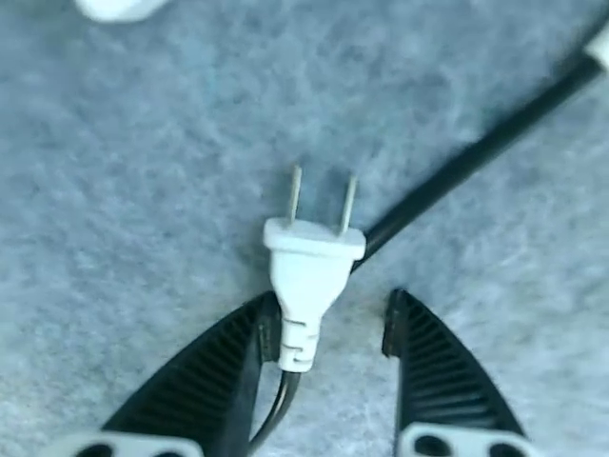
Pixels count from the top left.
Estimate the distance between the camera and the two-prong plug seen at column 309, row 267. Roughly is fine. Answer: 10 cm
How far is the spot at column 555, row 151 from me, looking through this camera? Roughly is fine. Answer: 10 cm
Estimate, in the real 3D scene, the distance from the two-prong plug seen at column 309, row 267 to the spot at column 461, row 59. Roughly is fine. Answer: 6 cm
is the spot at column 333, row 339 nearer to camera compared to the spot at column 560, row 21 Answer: no
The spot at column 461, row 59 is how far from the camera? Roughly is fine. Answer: 9 cm
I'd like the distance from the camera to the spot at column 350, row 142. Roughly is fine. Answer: 10 cm
